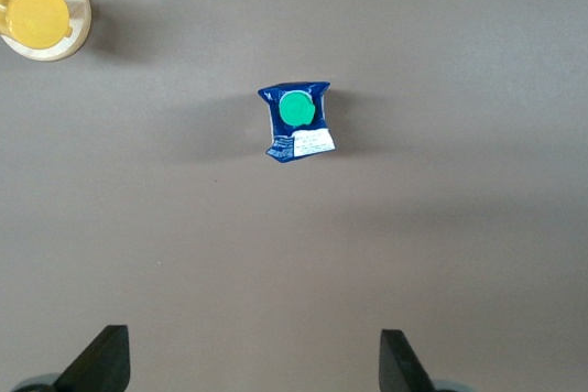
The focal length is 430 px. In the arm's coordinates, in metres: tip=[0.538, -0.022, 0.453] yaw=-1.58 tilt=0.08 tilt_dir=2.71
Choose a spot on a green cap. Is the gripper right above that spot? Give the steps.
Green cap: pixel (296, 109)
Spot straight below the gripper: (285, 182)
Offset right in the image ≈ 0.017 m
Offset up in the image ≈ 0.098 m
Image right, in the arm's axes = (cos(yaw), sin(yaw)) = (cos(-1.58), sin(-1.58)) = (-0.009, -1.000)
Image up, in the arm's axes = (-sin(yaw), cos(yaw)) = (1.000, -0.009)
Move = offset right · image right + offset up · image up = 0.017 · (-0.009, -1.000) + 0.098 · (1.000, -0.009) = (0.098, -0.018) m
Target = tip + move = (0.538, -0.022) + (0.098, -0.018) = (0.636, -0.040) m
Length of the move = √(0.098² + (-0.018)²) = 0.100 m
Lined up (within 0.02 m)? 0.100 ≥ 0.02, so no
